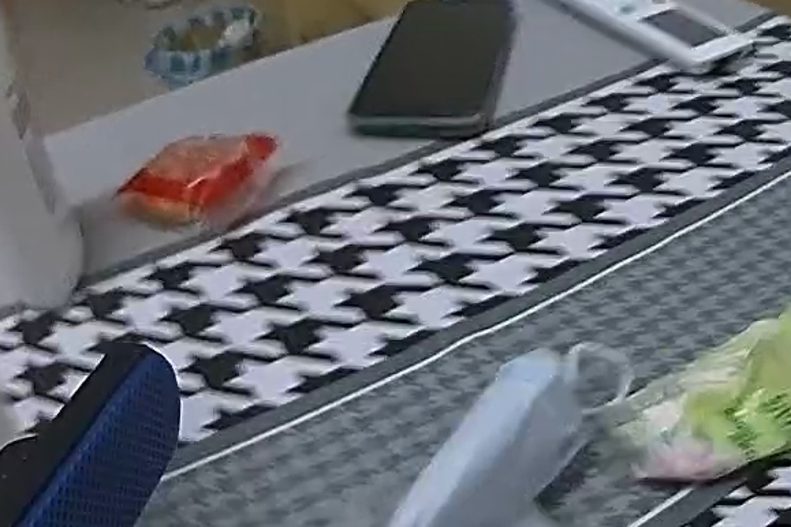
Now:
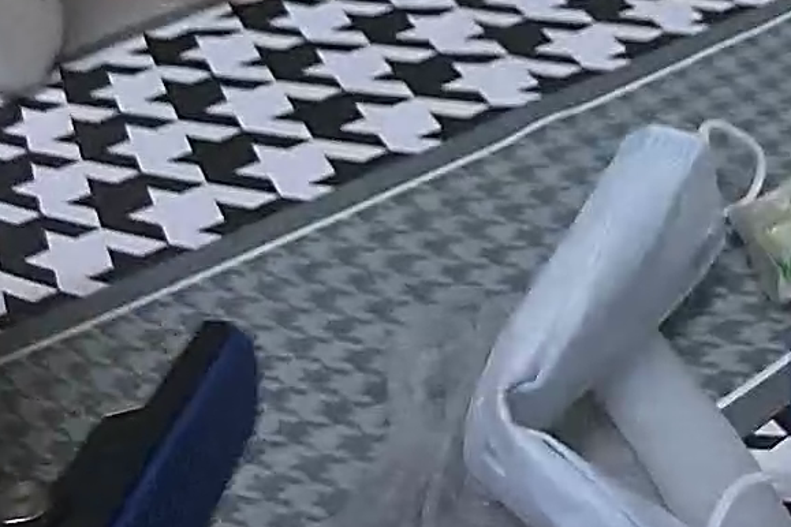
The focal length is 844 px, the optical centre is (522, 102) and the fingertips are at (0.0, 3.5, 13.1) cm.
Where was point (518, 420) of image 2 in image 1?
out of view
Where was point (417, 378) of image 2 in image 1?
out of view
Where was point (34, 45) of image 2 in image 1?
[60, 270]
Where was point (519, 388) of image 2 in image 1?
out of view
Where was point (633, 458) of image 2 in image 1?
out of view
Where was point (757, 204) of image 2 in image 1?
[618, 405]
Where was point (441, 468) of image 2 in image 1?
out of view
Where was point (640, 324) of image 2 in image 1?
[510, 499]
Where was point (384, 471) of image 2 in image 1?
out of view
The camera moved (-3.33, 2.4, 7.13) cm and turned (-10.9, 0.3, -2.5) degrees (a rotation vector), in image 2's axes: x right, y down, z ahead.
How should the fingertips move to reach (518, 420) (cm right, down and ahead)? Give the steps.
Same point in image 1: out of view, so can't triangulate
Depth by eye ≈ 12.5 cm
Right of the camera ≈ -0.1 cm
Down from the camera ≈ 5.0 cm
Offset = (right, down, depth) − fingertips = (-0.1, 5.0, 12.5) − (0.0, 3.5, 13.1) = (-0.1, 1.5, -0.6) cm
If I closed now, would that point be between the fingertips? maybe
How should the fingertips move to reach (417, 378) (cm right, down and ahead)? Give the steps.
Same point in image 1: out of view, so can't triangulate
Depth by eye ≈ 18.2 cm
Right of the camera ≈ -2.4 cm
Down from the camera ≈ 6.2 cm
Offset = (right, down, depth) − fingertips = (-2.4, 6.2, 18.2) − (0.0, 3.5, 13.1) = (-2.4, 2.7, 5.1) cm
If I closed now, would that point be between the fingertips? no
